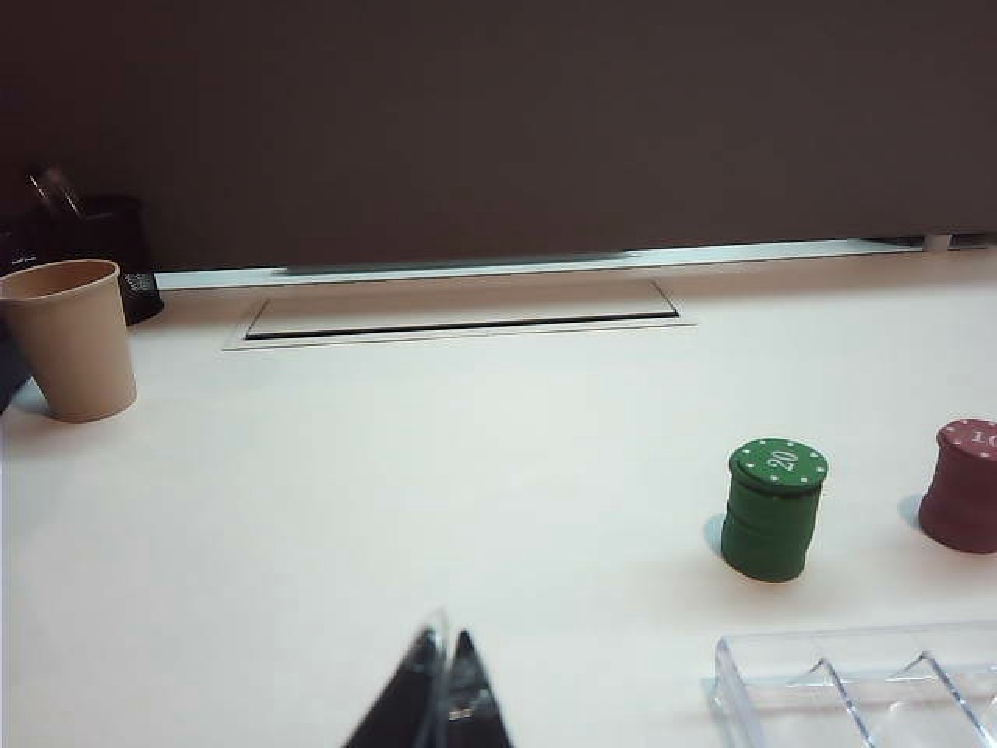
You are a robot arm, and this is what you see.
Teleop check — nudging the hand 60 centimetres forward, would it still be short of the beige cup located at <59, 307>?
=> nope
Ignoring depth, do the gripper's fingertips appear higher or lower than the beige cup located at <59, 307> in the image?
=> lower
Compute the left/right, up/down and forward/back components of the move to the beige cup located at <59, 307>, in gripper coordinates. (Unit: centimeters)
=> 26.8 centimetres left, 9.4 centimetres down, 33.1 centimetres forward
